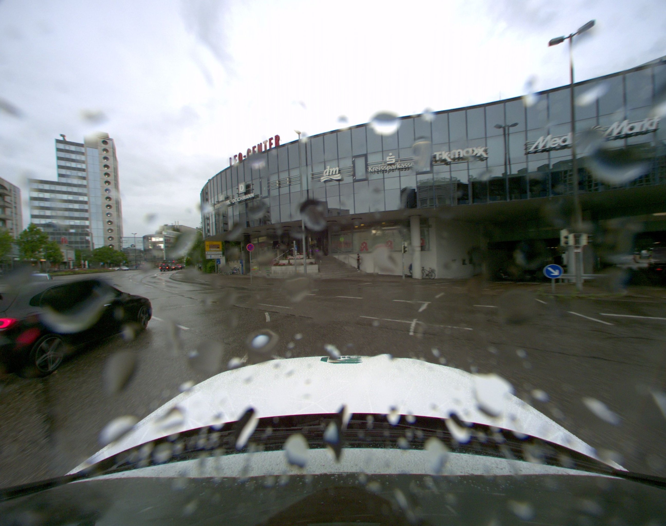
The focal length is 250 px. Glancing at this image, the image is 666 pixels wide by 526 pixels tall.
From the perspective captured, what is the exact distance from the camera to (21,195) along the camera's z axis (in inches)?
2728

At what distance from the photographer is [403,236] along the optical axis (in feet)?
63.3

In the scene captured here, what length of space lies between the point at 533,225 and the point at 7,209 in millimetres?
110268

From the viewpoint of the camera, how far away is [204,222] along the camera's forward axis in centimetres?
3942

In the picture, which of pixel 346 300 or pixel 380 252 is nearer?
pixel 346 300

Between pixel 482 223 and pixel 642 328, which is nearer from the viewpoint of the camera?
pixel 642 328

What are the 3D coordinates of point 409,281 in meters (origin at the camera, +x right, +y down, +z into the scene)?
(5.77, 1.56, 19.99)

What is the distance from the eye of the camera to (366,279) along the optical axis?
20.8 meters

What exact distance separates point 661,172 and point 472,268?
15.5 metres

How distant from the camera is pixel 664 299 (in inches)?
357

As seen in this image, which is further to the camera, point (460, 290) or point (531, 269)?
point (460, 290)

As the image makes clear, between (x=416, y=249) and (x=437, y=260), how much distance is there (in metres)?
3.30

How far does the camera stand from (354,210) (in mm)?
19887

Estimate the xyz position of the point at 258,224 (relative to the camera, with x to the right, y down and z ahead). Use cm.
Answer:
(-637, -295, 2005)

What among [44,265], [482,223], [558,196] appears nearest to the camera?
[558,196]

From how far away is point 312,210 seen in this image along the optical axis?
21.3 meters

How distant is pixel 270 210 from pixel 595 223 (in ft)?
101

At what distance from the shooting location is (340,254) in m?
26.0

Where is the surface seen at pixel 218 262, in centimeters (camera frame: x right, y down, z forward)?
(-1949, 13, 4089)

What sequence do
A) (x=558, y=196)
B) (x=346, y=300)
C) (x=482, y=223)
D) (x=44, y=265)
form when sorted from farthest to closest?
(x=44, y=265) > (x=482, y=223) > (x=558, y=196) > (x=346, y=300)

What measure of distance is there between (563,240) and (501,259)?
24.9m

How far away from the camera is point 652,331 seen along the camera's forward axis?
4918mm

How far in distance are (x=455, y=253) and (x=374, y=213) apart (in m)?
11.5
